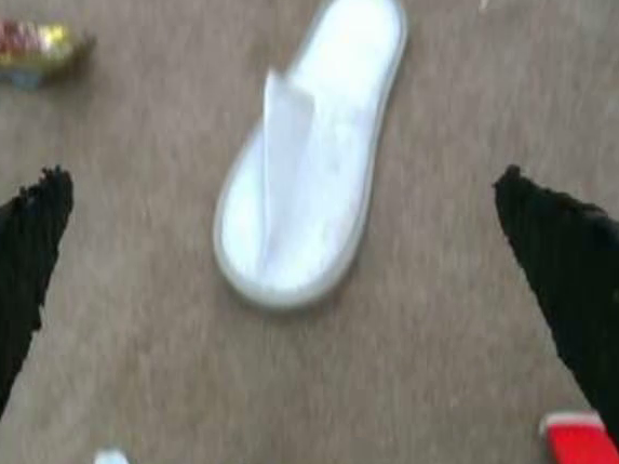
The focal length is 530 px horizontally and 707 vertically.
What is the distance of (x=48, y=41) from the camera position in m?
0.483

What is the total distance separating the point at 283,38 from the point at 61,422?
32.4 cm

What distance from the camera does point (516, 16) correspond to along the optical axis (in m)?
0.511

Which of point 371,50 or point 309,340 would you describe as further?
point 371,50

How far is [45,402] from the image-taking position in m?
0.352

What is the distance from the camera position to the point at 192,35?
517mm

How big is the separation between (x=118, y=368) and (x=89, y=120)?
0.199 metres

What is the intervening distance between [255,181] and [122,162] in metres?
0.134

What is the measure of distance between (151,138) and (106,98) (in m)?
0.069

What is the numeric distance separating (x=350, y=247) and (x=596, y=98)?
23.9cm

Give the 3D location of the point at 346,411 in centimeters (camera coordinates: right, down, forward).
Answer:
(2.2, 8.7, 35.2)

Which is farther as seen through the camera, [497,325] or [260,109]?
[260,109]

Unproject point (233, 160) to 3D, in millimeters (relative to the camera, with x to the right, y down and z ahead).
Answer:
(-66, -46, 443)

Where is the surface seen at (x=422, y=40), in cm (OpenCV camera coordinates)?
(10.4, -13.5, 50.1)

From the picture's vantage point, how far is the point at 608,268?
100 millimetres

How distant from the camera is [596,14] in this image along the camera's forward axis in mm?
508

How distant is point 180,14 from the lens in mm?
533

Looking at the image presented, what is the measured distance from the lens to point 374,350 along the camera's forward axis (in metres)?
0.370

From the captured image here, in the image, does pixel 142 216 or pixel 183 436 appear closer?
pixel 183 436

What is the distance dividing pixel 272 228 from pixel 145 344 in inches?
4.39

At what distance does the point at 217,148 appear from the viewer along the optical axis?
0.449 meters
